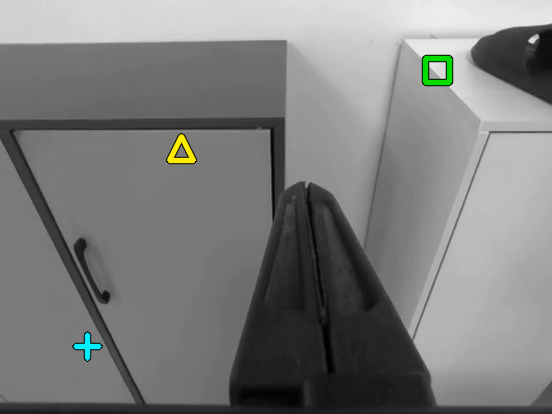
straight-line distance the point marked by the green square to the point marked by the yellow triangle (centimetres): 31.7
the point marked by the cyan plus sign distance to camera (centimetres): 60.9
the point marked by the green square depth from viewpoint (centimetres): 46.3
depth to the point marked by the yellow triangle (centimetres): 37.3
